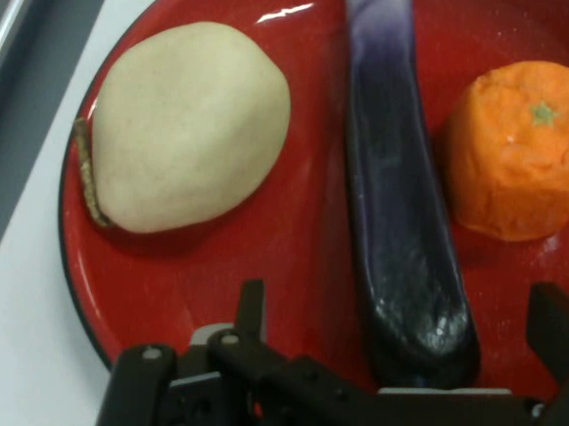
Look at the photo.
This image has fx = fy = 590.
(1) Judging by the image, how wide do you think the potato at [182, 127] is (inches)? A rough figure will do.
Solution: 3 inches
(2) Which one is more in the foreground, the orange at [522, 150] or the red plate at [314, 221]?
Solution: the orange
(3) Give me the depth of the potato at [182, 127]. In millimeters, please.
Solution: 212 millimeters
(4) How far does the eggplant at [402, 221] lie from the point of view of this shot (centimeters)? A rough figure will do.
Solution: 21 centimeters
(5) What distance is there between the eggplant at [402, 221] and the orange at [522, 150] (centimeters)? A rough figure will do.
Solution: 5 centimeters
